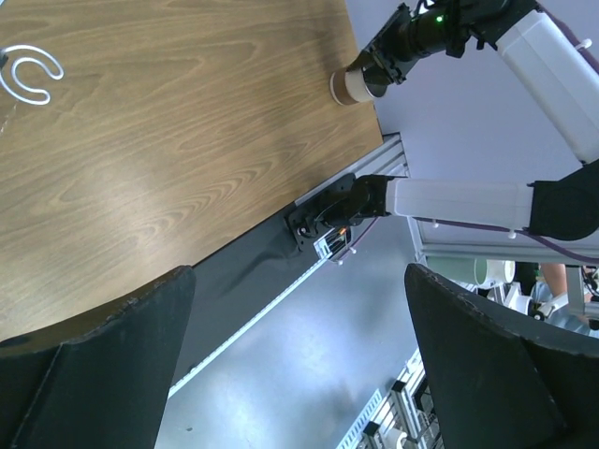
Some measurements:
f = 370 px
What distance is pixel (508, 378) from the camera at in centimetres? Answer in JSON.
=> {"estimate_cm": 7.5}
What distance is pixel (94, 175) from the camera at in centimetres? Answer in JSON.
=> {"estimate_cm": 40.8}
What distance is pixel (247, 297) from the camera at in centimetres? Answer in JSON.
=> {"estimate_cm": 55.4}
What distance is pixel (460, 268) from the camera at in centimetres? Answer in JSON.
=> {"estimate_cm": 89.8}
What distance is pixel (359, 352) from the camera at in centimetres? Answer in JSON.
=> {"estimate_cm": 75.6}
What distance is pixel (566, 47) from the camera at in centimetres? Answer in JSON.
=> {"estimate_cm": 39.4}
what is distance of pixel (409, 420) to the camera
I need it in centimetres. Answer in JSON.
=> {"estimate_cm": 85.3}
